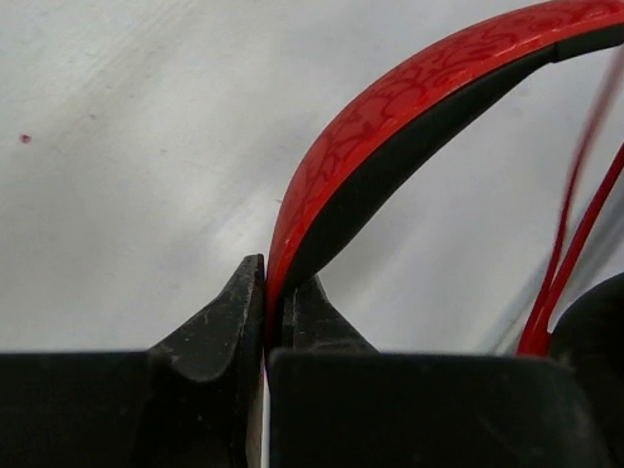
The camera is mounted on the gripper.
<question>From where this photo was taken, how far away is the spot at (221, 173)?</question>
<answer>0.272 m</answer>
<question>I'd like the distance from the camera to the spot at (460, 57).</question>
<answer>0.099 m</answer>
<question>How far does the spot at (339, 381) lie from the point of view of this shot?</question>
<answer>0.034 m</answer>
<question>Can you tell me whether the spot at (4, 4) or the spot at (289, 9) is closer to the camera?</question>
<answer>the spot at (4, 4)</answer>
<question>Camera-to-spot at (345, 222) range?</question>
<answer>0.111 m</answer>
